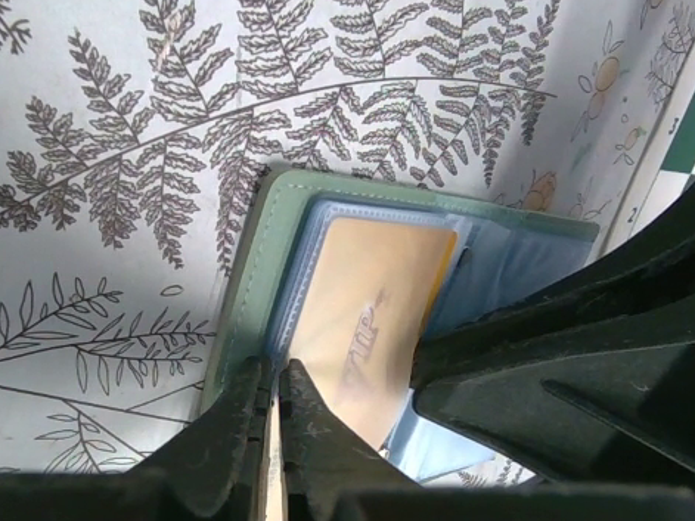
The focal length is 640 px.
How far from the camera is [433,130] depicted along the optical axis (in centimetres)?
16.4

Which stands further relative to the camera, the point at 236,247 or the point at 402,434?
the point at 402,434

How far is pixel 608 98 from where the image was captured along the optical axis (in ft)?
0.728

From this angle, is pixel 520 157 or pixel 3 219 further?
pixel 520 157

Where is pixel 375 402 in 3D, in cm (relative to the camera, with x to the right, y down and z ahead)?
(0.8, 4.1, 18.4)

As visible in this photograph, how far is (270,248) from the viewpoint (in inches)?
5.43

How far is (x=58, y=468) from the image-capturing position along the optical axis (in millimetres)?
127

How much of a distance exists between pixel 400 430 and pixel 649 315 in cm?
7.9

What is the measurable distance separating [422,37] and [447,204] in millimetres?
46

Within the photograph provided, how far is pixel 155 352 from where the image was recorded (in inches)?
5.09

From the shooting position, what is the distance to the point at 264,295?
0.142 meters

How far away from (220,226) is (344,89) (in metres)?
0.040

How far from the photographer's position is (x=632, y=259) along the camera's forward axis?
0.642 feet

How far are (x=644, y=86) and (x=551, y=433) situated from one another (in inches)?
5.15

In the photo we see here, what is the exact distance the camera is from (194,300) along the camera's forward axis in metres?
0.131

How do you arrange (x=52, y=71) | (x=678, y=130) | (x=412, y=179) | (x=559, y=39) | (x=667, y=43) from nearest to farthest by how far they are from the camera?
(x=52, y=71) < (x=412, y=179) < (x=559, y=39) < (x=667, y=43) < (x=678, y=130)

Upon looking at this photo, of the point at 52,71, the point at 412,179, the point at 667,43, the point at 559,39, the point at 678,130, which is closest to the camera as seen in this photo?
the point at 52,71

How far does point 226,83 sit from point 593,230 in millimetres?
173

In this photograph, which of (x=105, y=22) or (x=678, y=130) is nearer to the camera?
(x=105, y=22)

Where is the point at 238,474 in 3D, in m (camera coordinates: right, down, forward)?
(-0.014, 0.027, 0.079)

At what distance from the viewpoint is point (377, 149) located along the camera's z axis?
0.152 m

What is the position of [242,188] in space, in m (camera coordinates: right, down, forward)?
(-0.022, -0.015, 0.129)
